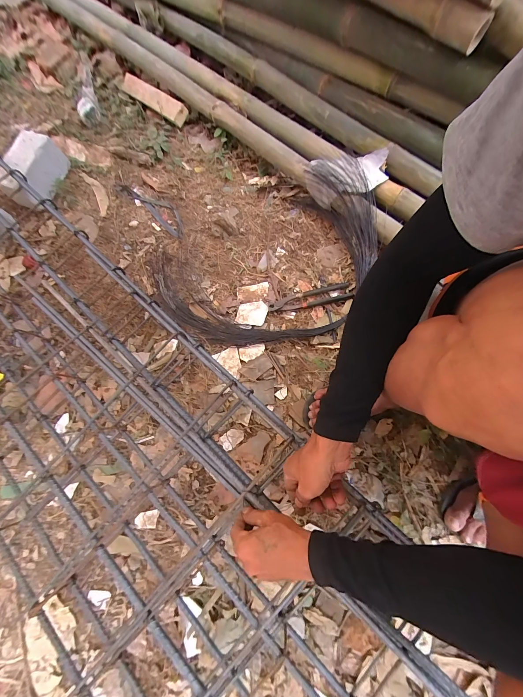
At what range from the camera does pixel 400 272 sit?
0.35 meters

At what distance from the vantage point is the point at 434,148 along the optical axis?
65.3cm

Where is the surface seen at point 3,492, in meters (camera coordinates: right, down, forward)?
(-0.569, 0.319, 0.609)

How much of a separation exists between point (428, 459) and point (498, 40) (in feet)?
2.66

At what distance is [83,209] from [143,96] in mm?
418

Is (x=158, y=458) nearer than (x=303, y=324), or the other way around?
(x=158, y=458)

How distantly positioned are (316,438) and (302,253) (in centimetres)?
55.0

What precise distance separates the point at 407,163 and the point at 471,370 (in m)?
0.70

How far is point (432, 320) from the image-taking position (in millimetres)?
281

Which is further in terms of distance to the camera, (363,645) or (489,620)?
(363,645)

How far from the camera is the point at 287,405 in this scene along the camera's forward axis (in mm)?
659

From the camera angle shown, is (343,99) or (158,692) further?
(343,99)

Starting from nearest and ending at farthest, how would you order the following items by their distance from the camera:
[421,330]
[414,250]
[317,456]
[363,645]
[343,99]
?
1. [421,330]
2. [414,250]
3. [317,456]
4. [363,645]
5. [343,99]

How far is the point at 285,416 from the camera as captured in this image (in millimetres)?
650

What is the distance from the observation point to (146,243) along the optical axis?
788 millimetres

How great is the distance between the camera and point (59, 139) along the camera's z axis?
0.83 m

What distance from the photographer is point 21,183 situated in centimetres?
71.4

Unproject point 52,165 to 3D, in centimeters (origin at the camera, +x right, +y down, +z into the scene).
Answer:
(-60.7, -53.1, 80.1)

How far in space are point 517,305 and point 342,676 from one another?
0.69 meters

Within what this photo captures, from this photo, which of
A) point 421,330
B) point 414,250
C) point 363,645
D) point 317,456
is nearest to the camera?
point 421,330

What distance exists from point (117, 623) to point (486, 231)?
826 mm

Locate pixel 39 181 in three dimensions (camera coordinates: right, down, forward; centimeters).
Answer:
(-63.8, -47.9, 79.0)

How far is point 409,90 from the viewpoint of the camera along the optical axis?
1.998 feet
